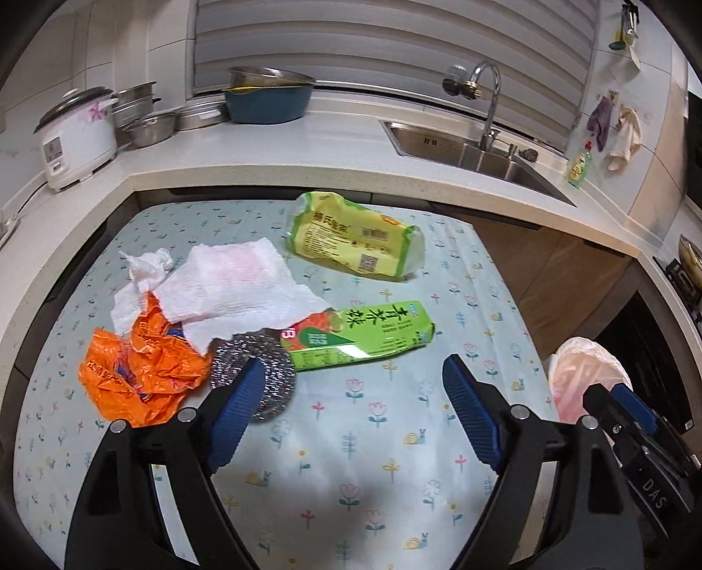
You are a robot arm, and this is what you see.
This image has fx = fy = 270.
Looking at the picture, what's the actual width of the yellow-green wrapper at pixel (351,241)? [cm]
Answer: 7.9 centimeters
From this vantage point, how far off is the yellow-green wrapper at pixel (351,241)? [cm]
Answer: 33.3 centimeters
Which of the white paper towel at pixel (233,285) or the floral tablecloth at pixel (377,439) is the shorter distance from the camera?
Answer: the floral tablecloth
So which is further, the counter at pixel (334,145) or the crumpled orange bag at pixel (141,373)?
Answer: the counter
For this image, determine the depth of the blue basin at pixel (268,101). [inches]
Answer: 22.6 inches
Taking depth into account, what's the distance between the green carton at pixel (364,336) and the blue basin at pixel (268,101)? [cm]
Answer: 66.7 centimeters
